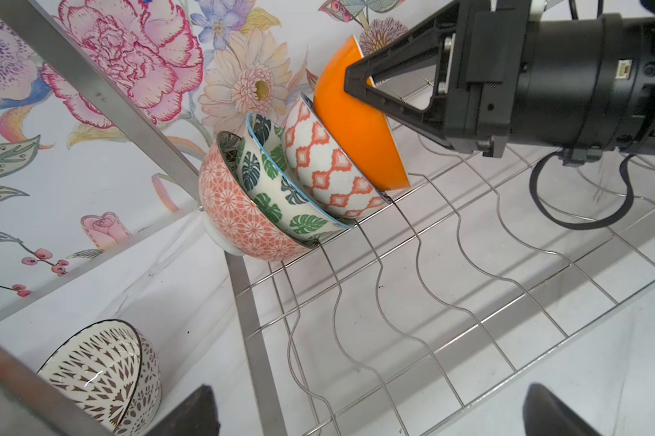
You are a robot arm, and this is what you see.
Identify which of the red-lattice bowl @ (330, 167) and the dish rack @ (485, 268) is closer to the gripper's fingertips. the red-lattice bowl
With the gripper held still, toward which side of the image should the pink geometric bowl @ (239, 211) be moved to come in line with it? right
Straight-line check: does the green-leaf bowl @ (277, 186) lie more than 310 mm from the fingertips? nope
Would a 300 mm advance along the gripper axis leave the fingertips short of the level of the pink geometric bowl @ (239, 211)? nope
